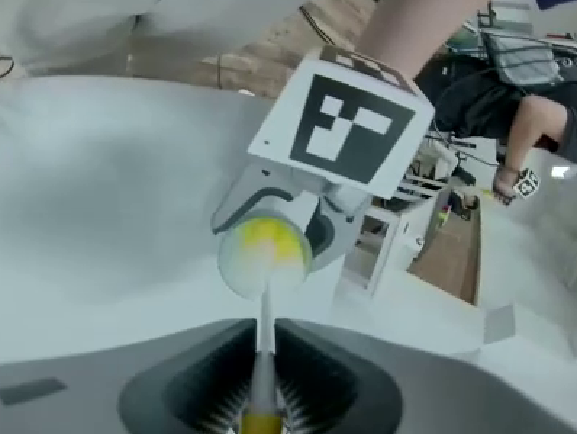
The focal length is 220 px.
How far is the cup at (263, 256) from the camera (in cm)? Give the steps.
Real span: about 5.8 cm
Edge pixels: (252, 214), (270, 280)
Apparent span = sqrt((270 - 252)^2 + (280 - 214)^2) = 68 px
Depth = focal length * real span / apparent span = 220 * 5.8 / 68 = 18.8 cm
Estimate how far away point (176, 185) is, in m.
0.263
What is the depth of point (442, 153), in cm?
232.3
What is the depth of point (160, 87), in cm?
21.1
